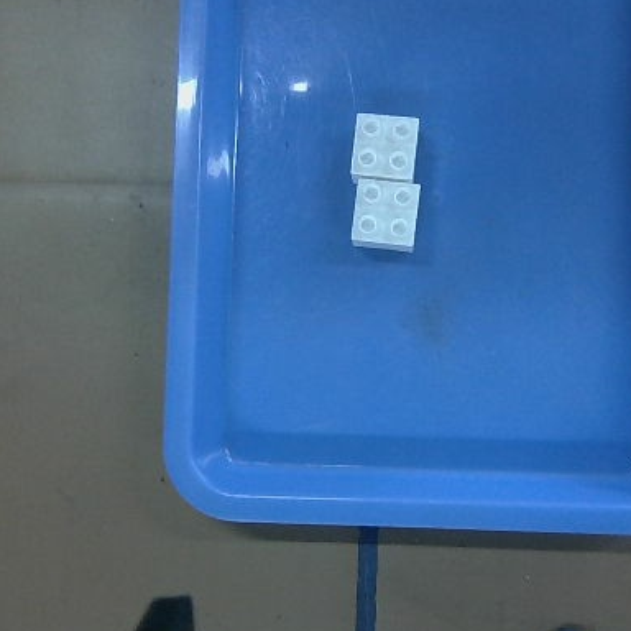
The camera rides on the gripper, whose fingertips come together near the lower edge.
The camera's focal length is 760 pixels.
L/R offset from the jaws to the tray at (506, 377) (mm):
60 right
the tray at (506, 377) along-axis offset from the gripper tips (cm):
23.8
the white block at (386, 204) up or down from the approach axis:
up
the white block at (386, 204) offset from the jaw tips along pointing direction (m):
0.237
